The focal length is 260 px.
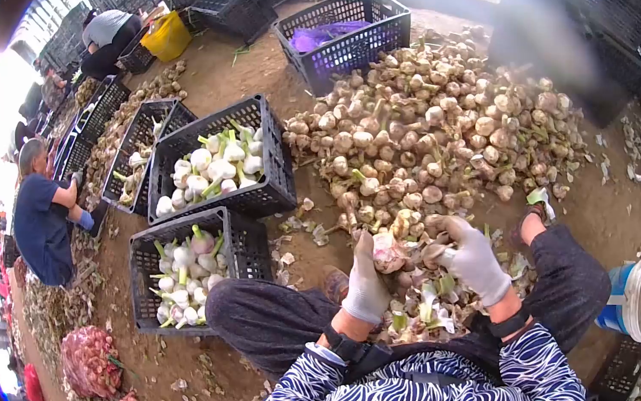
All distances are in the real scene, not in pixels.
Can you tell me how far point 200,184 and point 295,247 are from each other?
340mm

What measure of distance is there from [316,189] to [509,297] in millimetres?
641

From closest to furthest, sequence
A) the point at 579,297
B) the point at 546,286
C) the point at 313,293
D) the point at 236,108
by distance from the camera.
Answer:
1. the point at 579,297
2. the point at 546,286
3. the point at 313,293
4. the point at 236,108

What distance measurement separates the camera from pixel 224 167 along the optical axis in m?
0.668

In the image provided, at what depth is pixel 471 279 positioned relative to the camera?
0.942 ft

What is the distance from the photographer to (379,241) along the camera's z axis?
35.7 cm

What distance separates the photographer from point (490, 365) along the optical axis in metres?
0.313

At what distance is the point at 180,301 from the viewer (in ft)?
1.966

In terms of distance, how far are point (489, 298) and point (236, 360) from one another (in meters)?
0.753

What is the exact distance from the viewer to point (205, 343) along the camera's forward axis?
0.735 m

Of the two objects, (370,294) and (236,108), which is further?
(236,108)

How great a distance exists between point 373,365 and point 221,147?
2.199ft

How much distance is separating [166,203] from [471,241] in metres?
0.774

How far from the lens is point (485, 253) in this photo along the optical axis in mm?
288

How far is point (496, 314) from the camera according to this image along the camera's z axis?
0.893 feet

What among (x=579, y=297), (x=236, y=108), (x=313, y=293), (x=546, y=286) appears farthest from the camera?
(x=236, y=108)

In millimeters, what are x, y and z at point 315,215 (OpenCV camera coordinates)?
(-16, 46, 794)

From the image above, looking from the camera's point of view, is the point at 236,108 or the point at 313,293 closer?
the point at 313,293

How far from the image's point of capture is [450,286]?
607 mm

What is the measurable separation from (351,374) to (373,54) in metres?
0.964

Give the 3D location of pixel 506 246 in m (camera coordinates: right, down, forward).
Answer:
(0.551, 0.132, 0.631)

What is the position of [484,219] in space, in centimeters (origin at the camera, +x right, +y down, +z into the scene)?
(49.0, 5.2, 67.3)

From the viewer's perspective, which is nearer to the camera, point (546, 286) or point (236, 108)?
point (546, 286)
